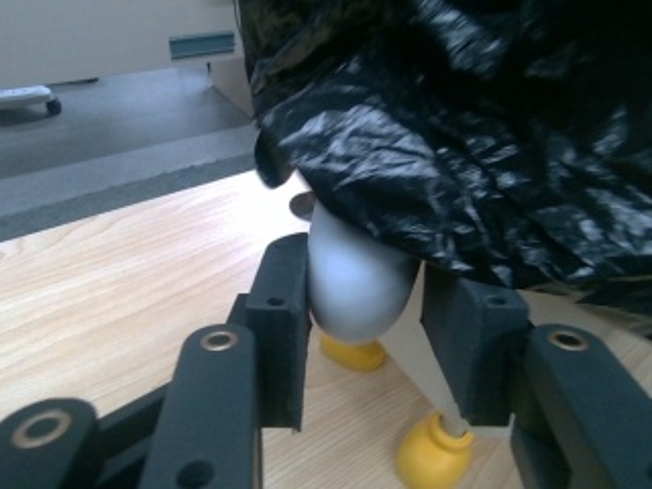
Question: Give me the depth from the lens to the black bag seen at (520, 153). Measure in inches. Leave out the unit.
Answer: 3.1

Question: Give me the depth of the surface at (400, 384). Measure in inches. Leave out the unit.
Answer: 11.4

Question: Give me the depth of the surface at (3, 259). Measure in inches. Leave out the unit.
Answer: 13.4

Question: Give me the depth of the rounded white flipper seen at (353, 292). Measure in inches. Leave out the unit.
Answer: 3.5

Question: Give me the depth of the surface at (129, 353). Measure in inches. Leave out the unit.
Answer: 11.3

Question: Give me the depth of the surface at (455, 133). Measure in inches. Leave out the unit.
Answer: 3.3

